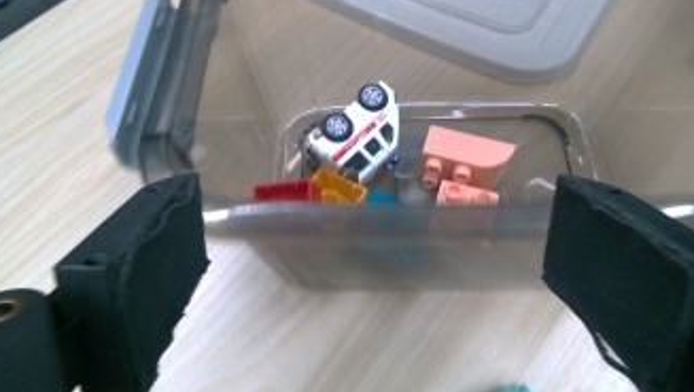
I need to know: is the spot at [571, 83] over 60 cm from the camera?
No.
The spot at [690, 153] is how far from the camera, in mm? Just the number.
220
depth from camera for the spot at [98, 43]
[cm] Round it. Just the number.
36
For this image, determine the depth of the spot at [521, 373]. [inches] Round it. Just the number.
9
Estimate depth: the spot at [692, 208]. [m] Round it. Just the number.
0.13
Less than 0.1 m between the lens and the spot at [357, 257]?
No.
